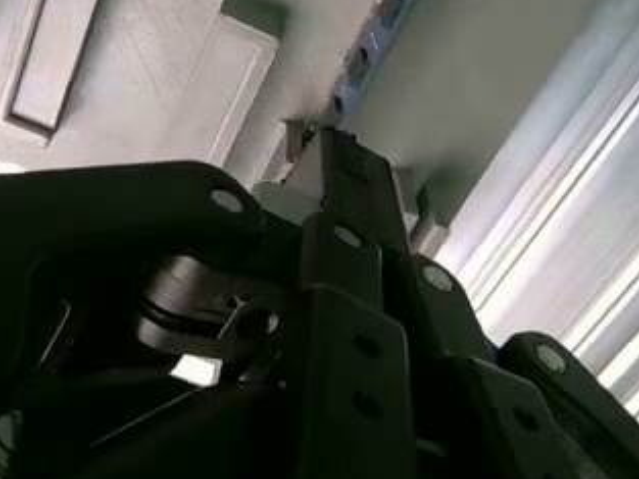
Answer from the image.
Which one is closer to the lens, the spot at pixel (425,119) or the spot at pixel (623,451), in this image? Tell me briefly.

Going with the spot at pixel (623,451).

Say which is more distant from the camera: the spot at pixel (627,339) or the spot at pixel (584,469). Answer in a sentence.

It would be the spot at pixel (627,339).

Report the depth difference of the spot at pixel (376,1) with respect to the spot at pixel (43,190). (Unit: inches) A rough figure will do. Answer in a sentence.

That's about 5 inches.

What depth does the camera see the spot at pixel (231,78) at, in inches? A rough figure will do. Answer in a sentence.

The depth is 9 inches.

